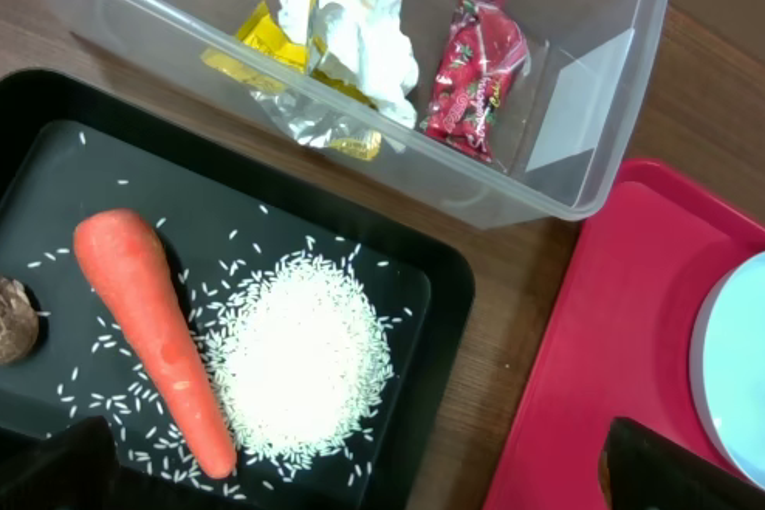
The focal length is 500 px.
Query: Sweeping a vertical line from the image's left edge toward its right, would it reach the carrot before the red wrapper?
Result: yes
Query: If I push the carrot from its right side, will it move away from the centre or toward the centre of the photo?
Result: away from the centre
